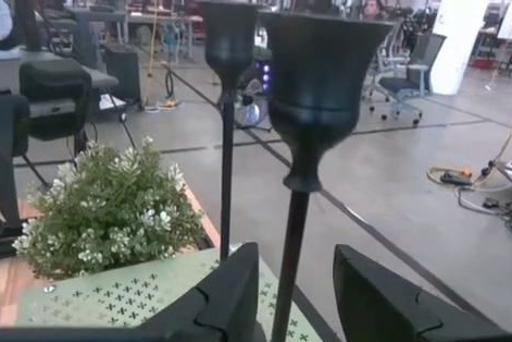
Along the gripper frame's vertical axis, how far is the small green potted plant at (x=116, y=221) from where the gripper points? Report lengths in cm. Go 9.1 cm down.
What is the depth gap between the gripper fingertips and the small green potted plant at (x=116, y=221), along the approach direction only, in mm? About 226 mm.
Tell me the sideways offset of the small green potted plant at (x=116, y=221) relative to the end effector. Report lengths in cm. 15.7 cm left, approximately.
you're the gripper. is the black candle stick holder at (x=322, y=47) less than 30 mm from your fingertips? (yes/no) no
